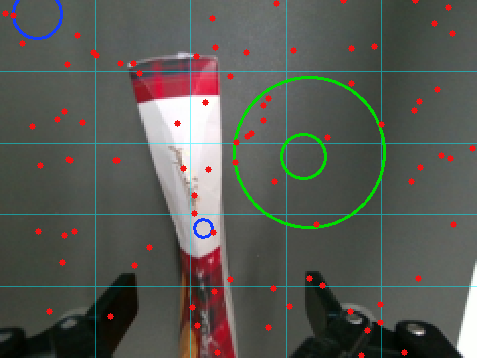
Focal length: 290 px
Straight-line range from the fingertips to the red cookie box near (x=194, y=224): 4.3 cm.
